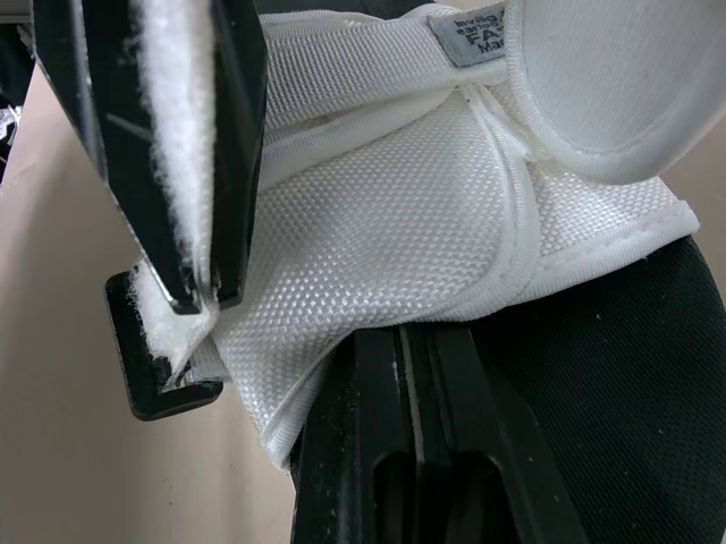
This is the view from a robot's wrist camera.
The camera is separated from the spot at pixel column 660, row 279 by 96 millimetres.
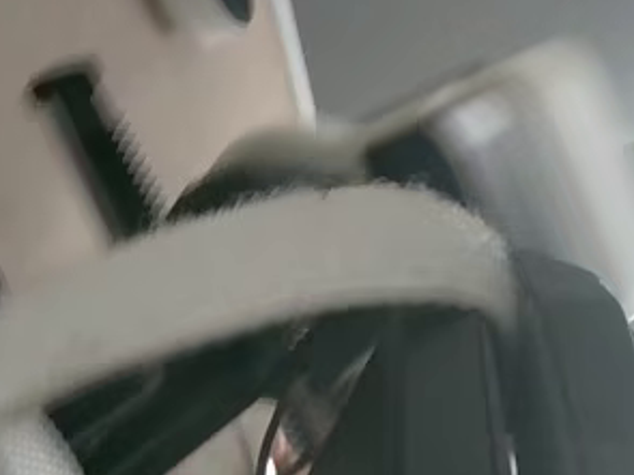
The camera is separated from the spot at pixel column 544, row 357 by 67 millimetres.
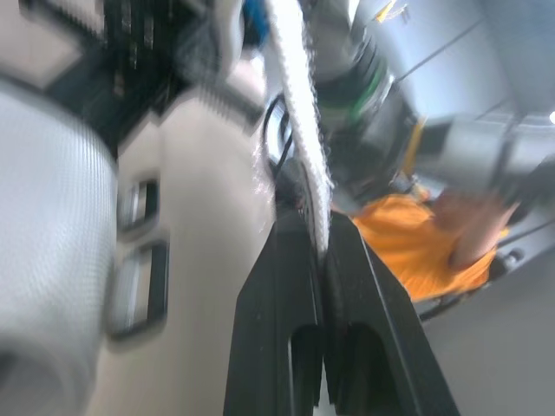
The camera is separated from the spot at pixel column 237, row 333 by 58 millimetres.
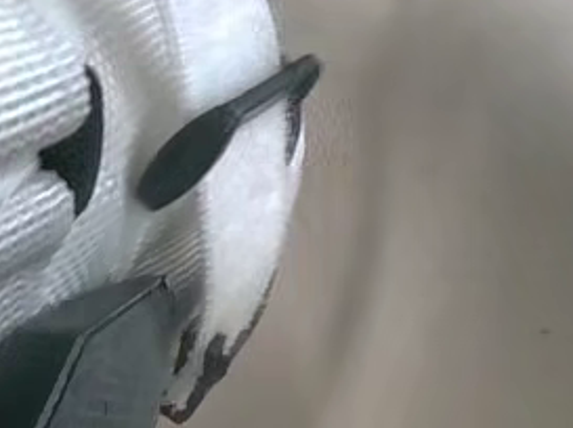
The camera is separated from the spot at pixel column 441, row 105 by 224 millimetres.
